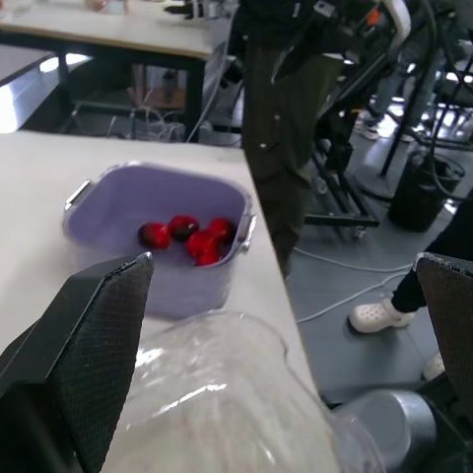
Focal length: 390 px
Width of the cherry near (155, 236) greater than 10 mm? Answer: Yes.
